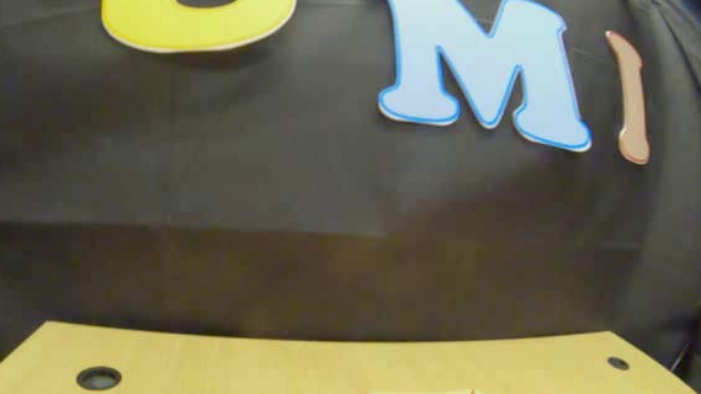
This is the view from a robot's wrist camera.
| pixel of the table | column 212, row 371 |
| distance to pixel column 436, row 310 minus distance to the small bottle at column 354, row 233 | Can't see any small bottle. |
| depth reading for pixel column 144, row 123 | 49.6cm. |
